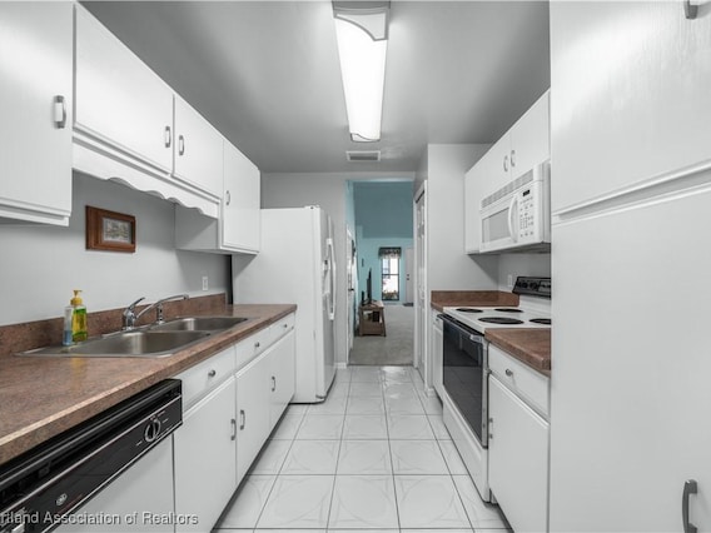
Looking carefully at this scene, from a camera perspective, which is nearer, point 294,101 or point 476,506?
point 476,506

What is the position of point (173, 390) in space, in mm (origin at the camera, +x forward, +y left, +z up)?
(1095, 584, -402)

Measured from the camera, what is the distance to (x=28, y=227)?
1.37m

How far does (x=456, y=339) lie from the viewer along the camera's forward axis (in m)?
2.11

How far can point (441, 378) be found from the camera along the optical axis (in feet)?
8.70

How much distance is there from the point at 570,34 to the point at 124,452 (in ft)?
5.56

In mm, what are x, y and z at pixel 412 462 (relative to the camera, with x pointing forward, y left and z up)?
(2026, -359, -1212)

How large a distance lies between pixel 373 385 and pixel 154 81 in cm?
300

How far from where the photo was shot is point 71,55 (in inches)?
44.4

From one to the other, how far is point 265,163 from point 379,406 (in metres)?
2.89

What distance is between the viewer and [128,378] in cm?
96

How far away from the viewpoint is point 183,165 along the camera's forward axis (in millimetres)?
1774

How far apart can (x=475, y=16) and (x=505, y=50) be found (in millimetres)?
352

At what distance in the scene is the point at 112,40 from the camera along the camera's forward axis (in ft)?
4.24

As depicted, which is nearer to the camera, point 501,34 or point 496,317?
point 501,34

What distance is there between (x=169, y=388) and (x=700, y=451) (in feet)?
4.30

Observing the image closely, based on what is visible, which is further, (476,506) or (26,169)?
(476,506)

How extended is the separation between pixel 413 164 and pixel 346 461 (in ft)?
10.2

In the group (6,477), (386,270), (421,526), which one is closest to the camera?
(6,477)

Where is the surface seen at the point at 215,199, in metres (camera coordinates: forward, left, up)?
(2.21, 0.90, 0.44)

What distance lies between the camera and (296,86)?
2221 mm

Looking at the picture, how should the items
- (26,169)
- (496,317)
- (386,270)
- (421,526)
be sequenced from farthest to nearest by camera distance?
1. (386,270)
2. (496,317)
3. (421,526)
4. (26,169)

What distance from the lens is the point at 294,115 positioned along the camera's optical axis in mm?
2647
